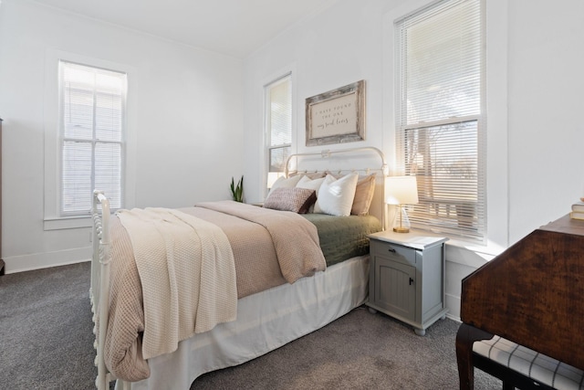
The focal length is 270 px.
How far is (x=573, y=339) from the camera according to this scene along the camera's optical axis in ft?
2.30

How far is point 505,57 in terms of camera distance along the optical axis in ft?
6.15

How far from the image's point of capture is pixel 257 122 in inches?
175

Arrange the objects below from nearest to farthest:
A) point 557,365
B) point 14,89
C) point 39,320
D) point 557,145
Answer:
point 557,365
point 557,145
point 39,320
point 14,89

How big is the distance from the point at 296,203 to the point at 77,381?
1883 millimetres

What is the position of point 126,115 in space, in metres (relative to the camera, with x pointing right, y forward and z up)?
(-2.31, 3.76, 1.11)

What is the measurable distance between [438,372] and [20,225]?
442 centimetres

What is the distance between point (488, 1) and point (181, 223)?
2.65 m

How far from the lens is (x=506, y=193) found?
189cm

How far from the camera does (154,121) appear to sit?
3965 mm

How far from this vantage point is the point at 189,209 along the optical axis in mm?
2625

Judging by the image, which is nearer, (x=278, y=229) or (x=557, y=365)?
(x=557, y=365)

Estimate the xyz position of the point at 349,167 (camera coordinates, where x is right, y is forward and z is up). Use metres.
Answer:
(0.65, 3.02, 0.31)

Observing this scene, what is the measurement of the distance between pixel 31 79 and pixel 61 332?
2987mm

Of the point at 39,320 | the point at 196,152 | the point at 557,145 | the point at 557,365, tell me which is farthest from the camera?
the point at 196,152

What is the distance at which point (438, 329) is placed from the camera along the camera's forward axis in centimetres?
200

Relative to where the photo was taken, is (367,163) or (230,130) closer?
(367,163)

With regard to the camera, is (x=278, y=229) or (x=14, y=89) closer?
(x=278, y=229)

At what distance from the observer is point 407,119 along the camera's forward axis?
252cm

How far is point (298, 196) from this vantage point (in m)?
2.60

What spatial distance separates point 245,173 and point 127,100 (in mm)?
2010

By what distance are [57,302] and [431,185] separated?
3.43 metres

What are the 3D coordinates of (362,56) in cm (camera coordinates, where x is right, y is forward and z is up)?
(74, 281, 144)
